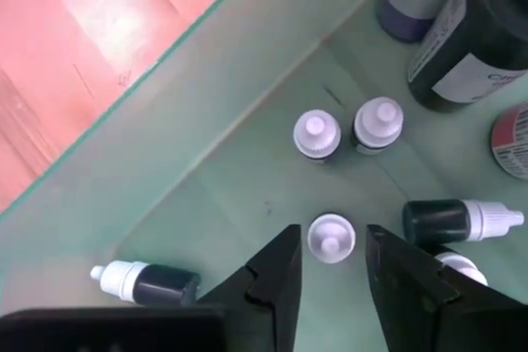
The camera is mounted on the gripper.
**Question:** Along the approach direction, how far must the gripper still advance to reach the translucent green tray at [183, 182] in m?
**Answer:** 0.055 m

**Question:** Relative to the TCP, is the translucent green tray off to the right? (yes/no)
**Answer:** No

